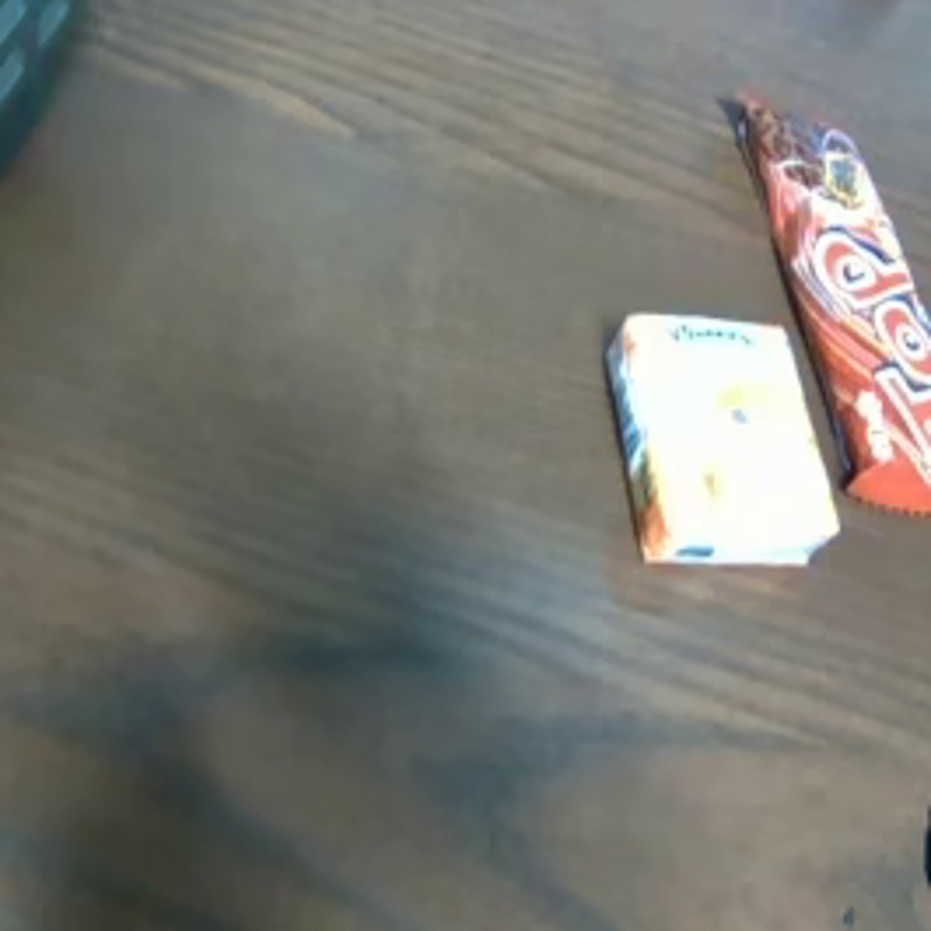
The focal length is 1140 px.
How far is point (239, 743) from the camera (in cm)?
28.5
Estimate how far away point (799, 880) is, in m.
0.29
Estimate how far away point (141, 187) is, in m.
0.37
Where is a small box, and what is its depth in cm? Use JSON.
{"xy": [715, 428], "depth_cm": 33.5}
